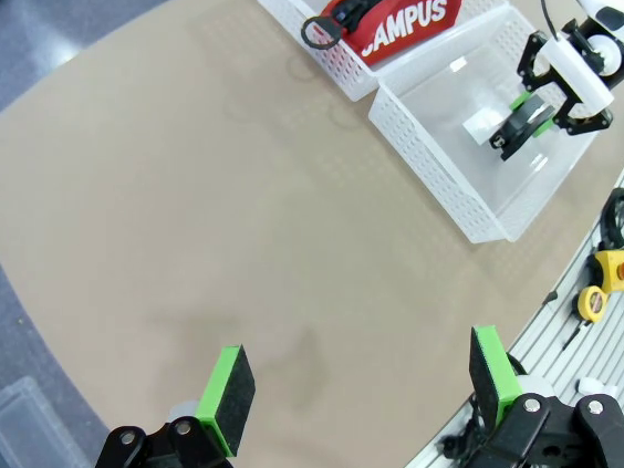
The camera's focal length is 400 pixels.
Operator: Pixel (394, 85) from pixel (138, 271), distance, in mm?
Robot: That's roughly 330 mm.
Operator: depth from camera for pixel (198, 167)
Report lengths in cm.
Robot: Somewhere near 39.7 cm.
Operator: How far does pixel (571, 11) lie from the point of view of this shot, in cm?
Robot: Estimated at 60.5 cm.
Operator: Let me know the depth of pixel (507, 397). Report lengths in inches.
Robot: 3.6 in.
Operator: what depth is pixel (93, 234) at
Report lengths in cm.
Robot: It's 36.2 cm away.
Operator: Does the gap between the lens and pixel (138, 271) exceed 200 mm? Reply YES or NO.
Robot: YES
